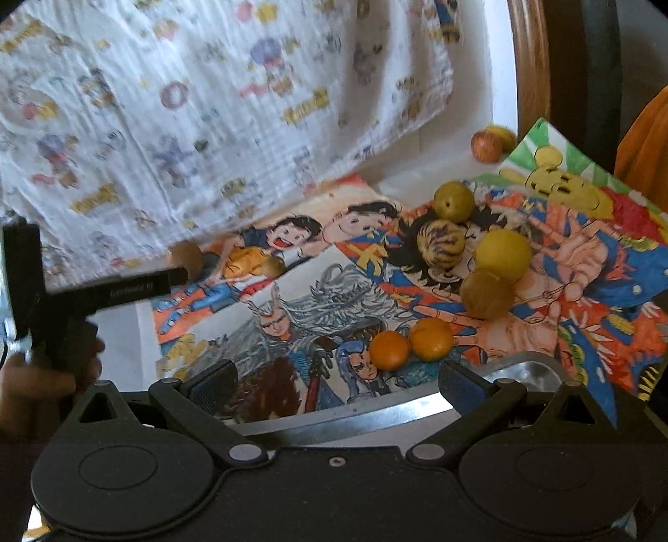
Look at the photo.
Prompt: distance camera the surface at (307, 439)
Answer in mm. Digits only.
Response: 215

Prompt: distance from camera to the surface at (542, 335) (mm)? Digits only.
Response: 237

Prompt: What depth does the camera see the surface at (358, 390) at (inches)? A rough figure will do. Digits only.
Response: 10

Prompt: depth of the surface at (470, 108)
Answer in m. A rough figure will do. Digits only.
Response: 0.51

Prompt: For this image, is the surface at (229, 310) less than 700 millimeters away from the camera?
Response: yep

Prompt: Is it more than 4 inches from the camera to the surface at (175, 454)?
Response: nope

